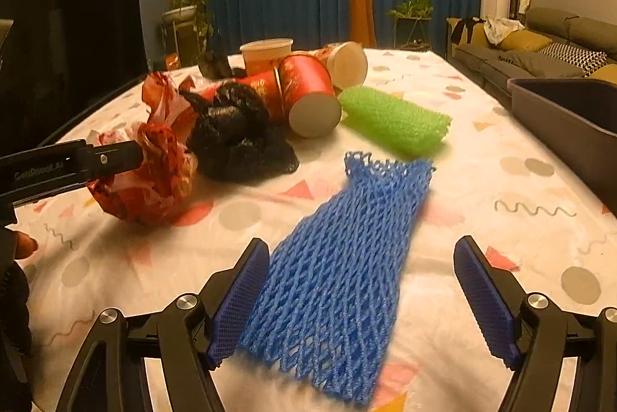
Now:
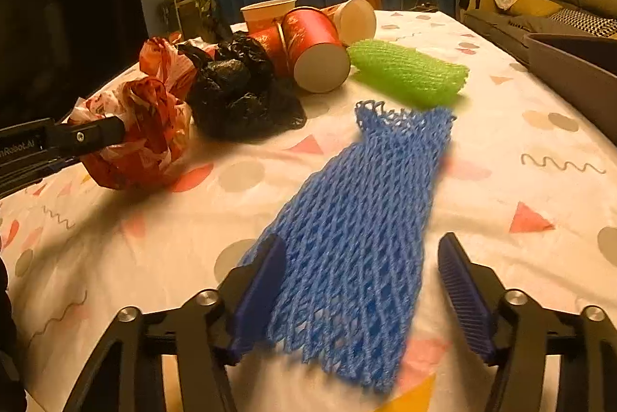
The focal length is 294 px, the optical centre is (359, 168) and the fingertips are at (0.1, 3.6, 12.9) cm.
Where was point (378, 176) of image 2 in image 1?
[362, 223]
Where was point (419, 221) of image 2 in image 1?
[396, 265]
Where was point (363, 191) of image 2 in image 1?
[349, 236]
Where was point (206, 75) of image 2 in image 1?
[207, 122]
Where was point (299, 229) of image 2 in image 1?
[292, 264]
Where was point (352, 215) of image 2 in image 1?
[339, 257]
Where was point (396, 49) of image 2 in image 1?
[384, 97]
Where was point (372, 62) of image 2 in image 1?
[361, 110]
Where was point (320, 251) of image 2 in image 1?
[311, 286]
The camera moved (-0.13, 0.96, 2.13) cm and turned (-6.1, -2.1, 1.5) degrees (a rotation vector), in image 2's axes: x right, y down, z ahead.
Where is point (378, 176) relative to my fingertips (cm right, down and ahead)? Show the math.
Match in image 1: (362, 223)
Lens distortion: too large to triangulate
Depth by eye ≈ 15.5 cm
Right of the camera = (x - centre x) × depth / focal length = (378 - 359) × 15.5 / 294 = 1.0 cm
Down from the camera = (y - centre y) × depth / focal length = (176 - 168) × 15.5 / 294 = 0.4 cm
From the fingertips = (right, down, depth) - fingertips = (1.0, 0.4, 15.5) - (0.1, 3.6, 12.9) = (0.9, -3.2, 2.6) cm
Is that point where the fingertips would close? no
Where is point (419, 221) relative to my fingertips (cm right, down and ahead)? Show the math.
Match in image 1: (396, 265)
Lens distortion: small
With the camera's turn undone = (396, 265) rotated by (6.1, 2.1, -1.5) degrees = (408, 231)
Shift in x = 408 - 419 = -11 px
Pixels from centre = 408 - 359 = 49 px
Depth = (focal length × move right - pixels from centre × move ahead) / shift = (294 × (-0.13) - 49 × 2.13) / (-11) = (-38.22 - 104.37) / (-11) = -142.59 / (-11) = 13.0 cm
Right of the camera = (x - centre x) × depth / focal length = (419 - 359) × 13.0 / 294 = 2.7 cm
Down from the camera = (y - centre y) × depth / focal length = (221 - 168) × 13.0 / 294 = 2.3 cm
From the fingertips = (right, down, depth) - fingertips = (2.7, 2.3, 13.0) - (0.1, 3.6, 12.9) = (2.6, -1.3, 0.1) cm
Is that point where the fingertips would close? maybe
